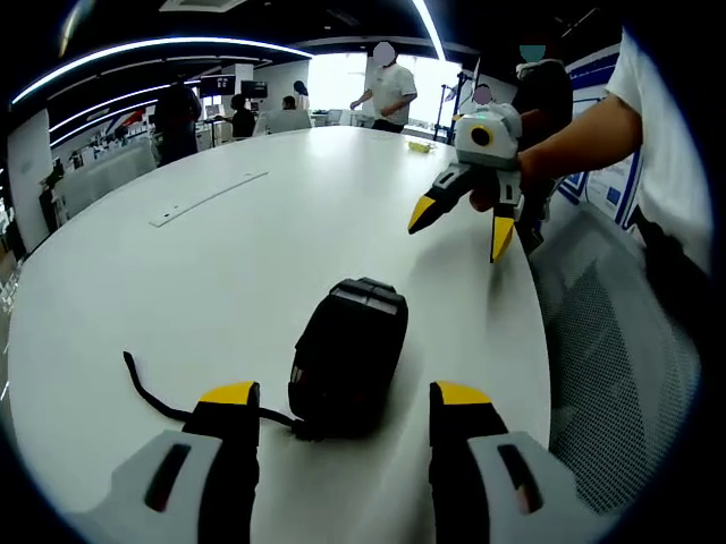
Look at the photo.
The range from the camera to the tape measure at 346,355 is 97 millimetres.
Comparing the surface at 394,400 with the surface at 302,163, the nearer to the camera is the surface at 394,400.
Between the surface at 235,324 and the tape measure at 346,355, the distance is 133 millimetres.
Of the pair the surface at 514,340 and the surface at 349,175, the one farther out is the surface at 349,175.
Measured from the camera, the surface at 324,163 is 600 millimetres away.
Seen from the camera, the surface at 235,324 lies at a depth of 185 millimetres.
The range from the camera to the surface at 339,173 is 530 millimetres.
In the real scene, the surface at 339,173 and the surface at 349,175 are separated by 24 millimetres, point to point.
